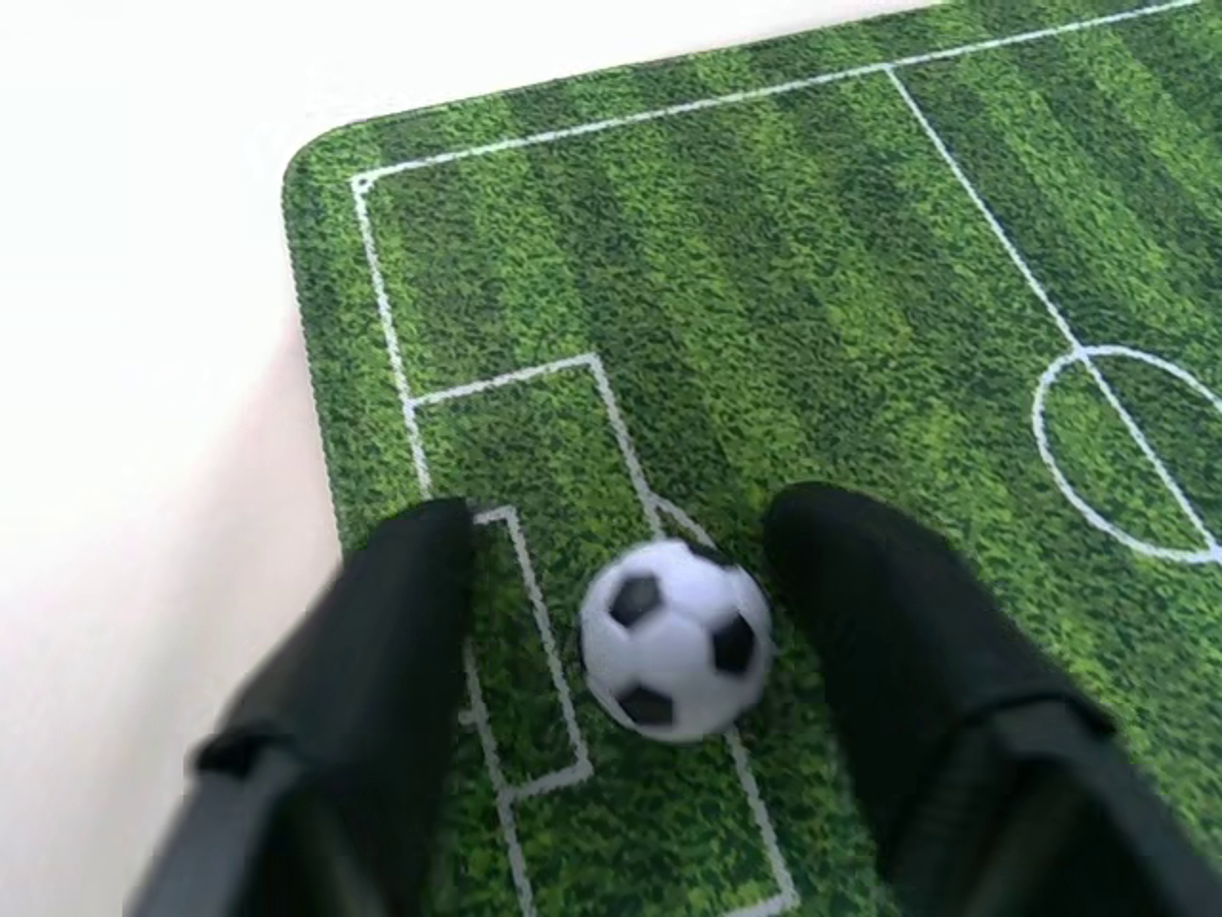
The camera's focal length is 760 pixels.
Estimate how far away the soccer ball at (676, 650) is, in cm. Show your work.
Actual size ≈ 2.4 cm
Opposite edges: (676, 541), (676, 742)
Apparent size = 742 − 541 = 201 px
Depth = focal length × actual size / apparent size = 760 × 2.4 / 201 = 9.1 cm
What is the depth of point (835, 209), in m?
0.130
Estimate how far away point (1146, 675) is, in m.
0.097
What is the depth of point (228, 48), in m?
0.163
